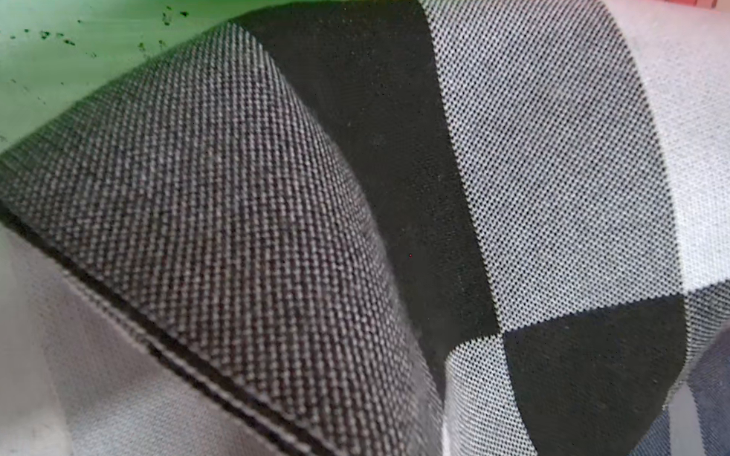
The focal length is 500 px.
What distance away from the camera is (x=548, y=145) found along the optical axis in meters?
0.175

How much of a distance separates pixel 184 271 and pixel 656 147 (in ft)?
0.545

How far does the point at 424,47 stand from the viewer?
17.0 centimetres

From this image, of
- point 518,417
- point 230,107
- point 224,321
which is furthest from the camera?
point 518,417

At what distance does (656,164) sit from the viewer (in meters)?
0.175

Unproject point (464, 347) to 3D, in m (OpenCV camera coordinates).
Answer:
(0.034, 0.037, 0.163)

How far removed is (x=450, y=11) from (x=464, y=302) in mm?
95

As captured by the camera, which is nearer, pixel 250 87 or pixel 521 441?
pixel 250 87

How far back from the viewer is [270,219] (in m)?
0.101

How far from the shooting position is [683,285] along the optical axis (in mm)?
175

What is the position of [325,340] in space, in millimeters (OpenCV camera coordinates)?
(-6, 18, 84)

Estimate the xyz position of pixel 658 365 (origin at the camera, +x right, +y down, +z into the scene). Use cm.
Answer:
(10.8, 4.7, 17.6)

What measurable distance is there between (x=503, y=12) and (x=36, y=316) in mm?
189

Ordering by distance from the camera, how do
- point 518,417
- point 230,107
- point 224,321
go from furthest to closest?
point 518,417 → point 230,107 → point 224,321

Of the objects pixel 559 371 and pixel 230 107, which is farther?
pixel 559 371

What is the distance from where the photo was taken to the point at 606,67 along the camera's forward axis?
0.597ft

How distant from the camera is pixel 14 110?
0.185 meters

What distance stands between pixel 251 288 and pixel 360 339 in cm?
2.1

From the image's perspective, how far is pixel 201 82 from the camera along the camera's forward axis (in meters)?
0.126

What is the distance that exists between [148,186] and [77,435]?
0.108m

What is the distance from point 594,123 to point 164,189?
14.7 cm

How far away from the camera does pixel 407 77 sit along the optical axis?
16.8 cm

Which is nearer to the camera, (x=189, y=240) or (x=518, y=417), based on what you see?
(x=189, y=240)
